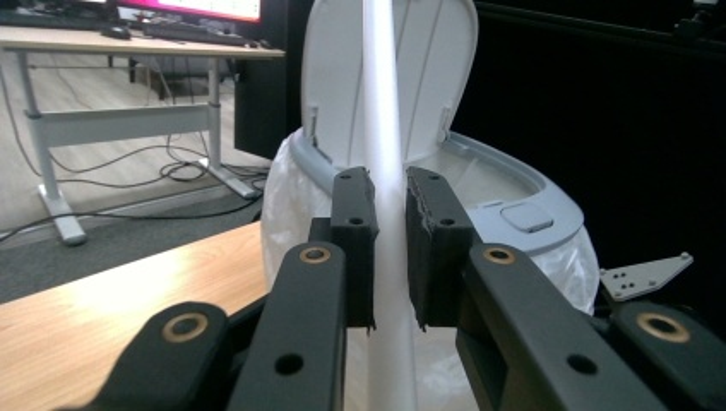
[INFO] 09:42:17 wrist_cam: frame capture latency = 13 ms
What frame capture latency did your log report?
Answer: 13 ms
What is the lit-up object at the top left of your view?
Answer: It is a computer monitor that is switched on.
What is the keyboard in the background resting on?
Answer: The keyboard is on the desk, below the monitor.
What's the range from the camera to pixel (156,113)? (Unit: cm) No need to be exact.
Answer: It's about 175 centimetres away.
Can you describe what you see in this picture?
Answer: My black gripper jaws are around an upright white rod, with an open-lidded bin lined with a clear bag behind it and a desk with a monitor in the background on the left.
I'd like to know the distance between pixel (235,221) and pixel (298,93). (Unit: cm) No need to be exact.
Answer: Around 68 centimetres.
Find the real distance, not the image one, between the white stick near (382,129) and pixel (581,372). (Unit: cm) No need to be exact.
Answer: approx 9 centimetres
